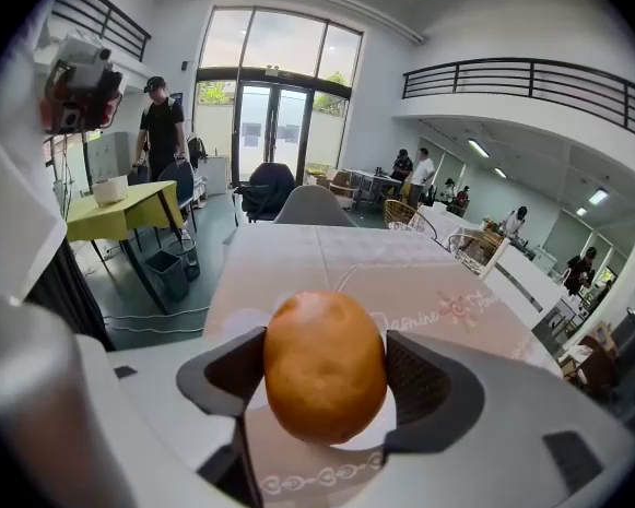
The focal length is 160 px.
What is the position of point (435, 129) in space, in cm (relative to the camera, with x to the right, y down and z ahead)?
(342.1, -370.9, 345.5)

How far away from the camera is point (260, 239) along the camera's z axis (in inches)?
15.67

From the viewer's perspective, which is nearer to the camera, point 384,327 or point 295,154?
point 384,327

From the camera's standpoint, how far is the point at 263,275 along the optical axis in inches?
11.74

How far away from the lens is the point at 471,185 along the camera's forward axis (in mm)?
4271

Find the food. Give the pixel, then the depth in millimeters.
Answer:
(325,366), 75 millimeters

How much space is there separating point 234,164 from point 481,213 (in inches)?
301.41

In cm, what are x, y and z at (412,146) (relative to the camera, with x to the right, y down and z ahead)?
(272.4, -314.0, 383.8)

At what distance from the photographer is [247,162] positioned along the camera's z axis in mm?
3436

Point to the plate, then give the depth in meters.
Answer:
(237, 322), 0.213 meters

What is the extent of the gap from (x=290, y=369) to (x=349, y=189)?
11.496 feet

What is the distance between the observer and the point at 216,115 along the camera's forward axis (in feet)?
8.650

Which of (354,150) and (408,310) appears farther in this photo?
(354,150)

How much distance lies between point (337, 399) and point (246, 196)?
158.0 centimetres

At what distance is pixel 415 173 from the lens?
3.094 metres

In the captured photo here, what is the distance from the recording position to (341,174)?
3.340 m

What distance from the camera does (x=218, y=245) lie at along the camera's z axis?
66.76 inches

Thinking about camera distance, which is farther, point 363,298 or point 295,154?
point 295,154

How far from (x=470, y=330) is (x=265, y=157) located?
14.184 ft
